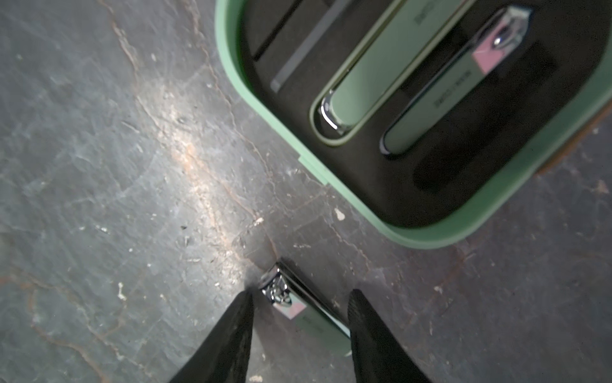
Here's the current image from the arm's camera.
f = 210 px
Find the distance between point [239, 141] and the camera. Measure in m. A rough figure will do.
0.09 m
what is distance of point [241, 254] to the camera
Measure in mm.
94 mm
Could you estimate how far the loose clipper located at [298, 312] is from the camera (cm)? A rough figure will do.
10 cm
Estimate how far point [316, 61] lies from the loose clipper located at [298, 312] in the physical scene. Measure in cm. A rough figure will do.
10 cm
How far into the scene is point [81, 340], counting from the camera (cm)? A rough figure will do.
10 cm
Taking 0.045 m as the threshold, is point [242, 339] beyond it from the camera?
yes
